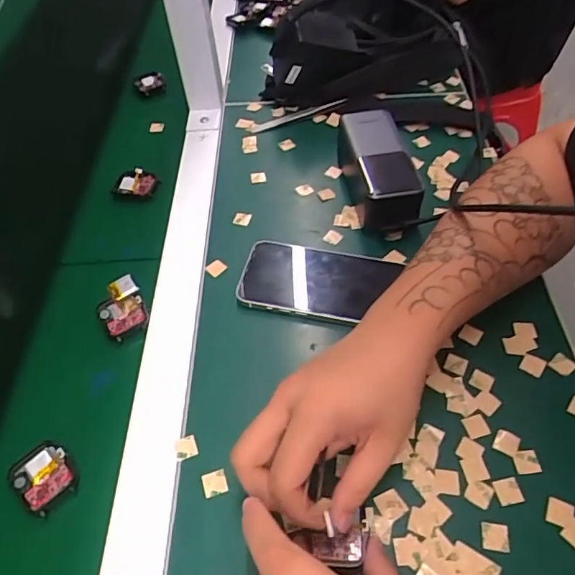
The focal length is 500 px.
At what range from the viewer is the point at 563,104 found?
182.4cm

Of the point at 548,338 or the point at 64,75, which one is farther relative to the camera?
the point at 64,75

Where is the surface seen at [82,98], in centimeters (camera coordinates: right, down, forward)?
(-54.1, -49.9, 132.0)

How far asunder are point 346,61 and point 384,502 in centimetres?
47.1

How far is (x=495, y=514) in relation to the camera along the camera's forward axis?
0.320 m

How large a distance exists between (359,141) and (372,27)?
0.693 feet

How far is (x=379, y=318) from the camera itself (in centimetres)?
33.8

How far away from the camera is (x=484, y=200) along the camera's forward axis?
1.273ft

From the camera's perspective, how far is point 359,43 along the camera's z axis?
590mm

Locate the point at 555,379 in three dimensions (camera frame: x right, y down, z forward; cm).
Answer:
(20.3, 7.0, 37.9)

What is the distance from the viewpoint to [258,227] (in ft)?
1.610

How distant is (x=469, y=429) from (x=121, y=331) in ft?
0.928

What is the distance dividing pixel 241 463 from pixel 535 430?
211 mm

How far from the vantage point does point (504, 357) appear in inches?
15.38

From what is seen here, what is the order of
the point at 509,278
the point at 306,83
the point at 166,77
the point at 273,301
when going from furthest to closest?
the point at 166,77, the point at 306,83, the point at 273,301, the point at 509,278

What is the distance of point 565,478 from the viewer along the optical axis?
33.2 centimetres

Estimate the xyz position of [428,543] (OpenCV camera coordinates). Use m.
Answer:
(0.088, 0.159, 0.311)

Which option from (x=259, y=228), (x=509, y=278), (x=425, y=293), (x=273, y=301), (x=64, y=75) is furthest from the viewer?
(x=64, y=75)

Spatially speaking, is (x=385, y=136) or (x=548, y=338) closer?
(x=548, y=338)

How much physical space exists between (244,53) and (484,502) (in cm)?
70.5

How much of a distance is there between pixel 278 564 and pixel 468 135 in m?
0.501

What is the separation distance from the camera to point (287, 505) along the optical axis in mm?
279

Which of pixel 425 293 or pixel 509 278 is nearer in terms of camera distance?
pixel 425 293
